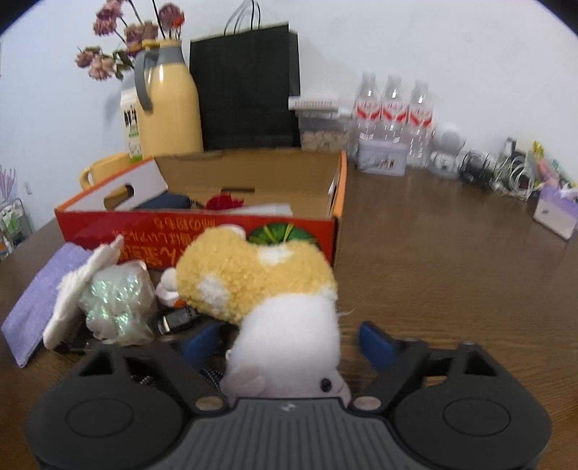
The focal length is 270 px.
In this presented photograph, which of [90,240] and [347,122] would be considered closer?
[90,240]

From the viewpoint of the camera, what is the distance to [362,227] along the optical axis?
0.320 m

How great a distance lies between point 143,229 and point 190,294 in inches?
4.27

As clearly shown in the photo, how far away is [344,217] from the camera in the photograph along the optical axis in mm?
341

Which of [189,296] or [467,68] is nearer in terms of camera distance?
[189,296]

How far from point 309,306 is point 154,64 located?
1.820ft

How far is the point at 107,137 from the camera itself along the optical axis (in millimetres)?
737

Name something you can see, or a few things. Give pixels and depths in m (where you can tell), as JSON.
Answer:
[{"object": "dark pouch", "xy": [166, 201], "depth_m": 0.329}, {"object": "red cardboard box", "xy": [175, 225], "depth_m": 0.201}, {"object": "red flower", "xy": [223, 201], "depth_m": 0.304}, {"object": "yellow-and-white plush toy", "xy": [275, 297], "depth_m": 0.129}, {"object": "purple cloth pouch", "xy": [40, 293]}, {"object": "shiny plastic wrap", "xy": [116, 300], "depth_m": 0.152}]

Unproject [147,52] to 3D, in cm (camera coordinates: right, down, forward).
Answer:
(-26.2, -38.4, 32.9)

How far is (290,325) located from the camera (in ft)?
0.363

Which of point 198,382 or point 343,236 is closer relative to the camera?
point 198,382

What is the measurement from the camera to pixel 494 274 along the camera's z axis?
234 millimetres

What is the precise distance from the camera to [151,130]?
1.436ft

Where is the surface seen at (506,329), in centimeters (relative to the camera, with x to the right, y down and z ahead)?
(18.9, 6.0, 17.2)

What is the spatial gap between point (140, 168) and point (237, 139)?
258 mm

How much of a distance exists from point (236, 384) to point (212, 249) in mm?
82

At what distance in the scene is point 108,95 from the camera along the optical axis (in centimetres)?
64.3

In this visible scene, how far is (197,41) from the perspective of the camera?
44.8cm
